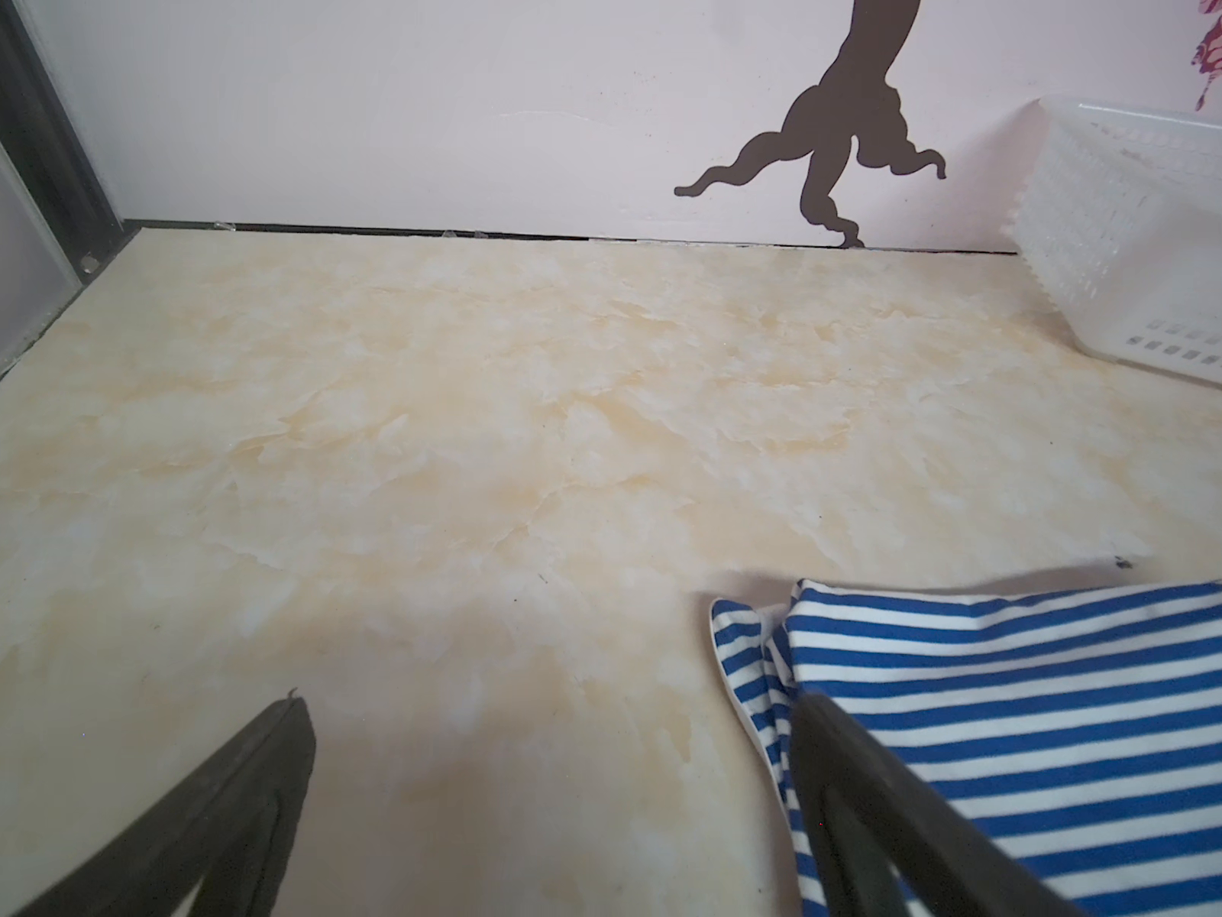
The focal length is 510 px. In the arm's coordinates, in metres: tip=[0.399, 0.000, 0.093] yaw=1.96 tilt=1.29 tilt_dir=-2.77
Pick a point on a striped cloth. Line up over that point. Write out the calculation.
Striped cloth: at (1079, 711)
Where the gripper would land: (519, 848)
Offset right in the image ≈ 0.195 m
Offset up in the image ≈ 0.036 m
Image right, in the arm's axes = (cos(yaw), sin(yaw)) = (cos(1.96), sin(1.96)) = (-0.379, 0.925)
Image up, in the arm's axes = (-sin(yaw), cos(yaw)) = (-0.925, -0.379)
Move = offset right · image right + offset up · image up = 0.195 · (-0.379, 0.925) + 0.036 · (-0.925, -0.379) = (-0.107, 0.167) m
Target = tip + move = (0.399, 0.000) + (-0.107, 0.167) = (0.292, 0.167) m
Distance to move = √((-0.107)² + 0.167²) = 0.198 m
Lined up before moving (within 0.02 m)? 0.198 ≥ 0.02, so no
